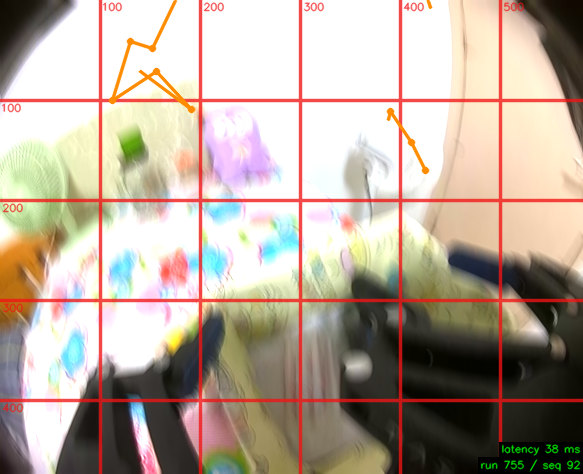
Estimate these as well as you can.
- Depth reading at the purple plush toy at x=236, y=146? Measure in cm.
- 43.6 centimetres
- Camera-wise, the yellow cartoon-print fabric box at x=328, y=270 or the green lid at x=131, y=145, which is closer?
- The yellow cartoon-print fabric box
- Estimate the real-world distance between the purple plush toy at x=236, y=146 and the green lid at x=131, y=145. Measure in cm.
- 23.1 centimetres
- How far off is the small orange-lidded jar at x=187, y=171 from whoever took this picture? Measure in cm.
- 45.5 centimetres
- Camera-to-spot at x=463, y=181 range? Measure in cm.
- 80.0 centimetres
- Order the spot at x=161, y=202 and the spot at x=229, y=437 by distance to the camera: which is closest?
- The spot at x=229, y=437
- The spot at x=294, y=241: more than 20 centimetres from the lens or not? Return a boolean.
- True
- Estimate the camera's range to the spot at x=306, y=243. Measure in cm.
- 31.9 centimetres
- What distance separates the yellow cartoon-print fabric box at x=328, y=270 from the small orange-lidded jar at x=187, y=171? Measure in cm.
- 43.9 centimetres
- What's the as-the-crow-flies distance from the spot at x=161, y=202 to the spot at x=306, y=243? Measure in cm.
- 34.5 centimetres
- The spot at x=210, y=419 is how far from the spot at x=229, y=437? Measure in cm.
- 2.5 centimetres
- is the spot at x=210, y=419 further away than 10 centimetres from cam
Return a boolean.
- True
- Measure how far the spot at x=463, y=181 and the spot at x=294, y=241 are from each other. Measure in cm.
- 99.4 centimetres
